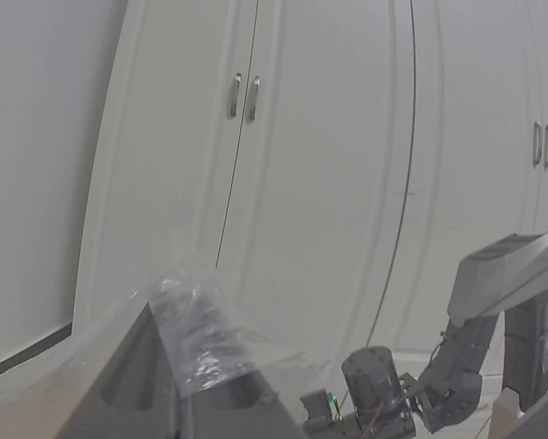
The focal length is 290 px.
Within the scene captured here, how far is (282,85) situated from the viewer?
643 mm

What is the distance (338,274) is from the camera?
0.700 m

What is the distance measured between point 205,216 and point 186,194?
7.0 cm

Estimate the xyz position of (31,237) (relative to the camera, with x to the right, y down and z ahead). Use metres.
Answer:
(-0.749, 0.100, 0.718)

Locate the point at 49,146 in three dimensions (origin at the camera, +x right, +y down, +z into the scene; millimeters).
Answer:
(-690, -202, 698)

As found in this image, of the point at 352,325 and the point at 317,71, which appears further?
the point at 352,325

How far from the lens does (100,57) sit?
2.631 feet

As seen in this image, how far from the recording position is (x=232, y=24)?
62.1 cm

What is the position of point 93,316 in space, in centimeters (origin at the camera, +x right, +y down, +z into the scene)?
(-49.6, 31.1, 73.3)

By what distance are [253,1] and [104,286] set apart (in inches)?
34.63

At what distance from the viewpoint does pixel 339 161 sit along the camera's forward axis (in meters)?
0.664

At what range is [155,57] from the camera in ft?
2.091

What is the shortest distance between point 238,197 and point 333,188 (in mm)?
217

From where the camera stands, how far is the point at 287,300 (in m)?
0.711

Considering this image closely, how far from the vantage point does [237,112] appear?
2.147 feet

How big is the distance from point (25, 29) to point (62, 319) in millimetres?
1109

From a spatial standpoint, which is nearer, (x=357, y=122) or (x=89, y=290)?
(x=357, y=122)

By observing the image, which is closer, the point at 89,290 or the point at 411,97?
the point at 411,97

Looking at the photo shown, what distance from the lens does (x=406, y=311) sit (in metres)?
0.706

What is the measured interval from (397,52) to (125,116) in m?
0.714

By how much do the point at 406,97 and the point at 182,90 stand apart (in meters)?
0.543
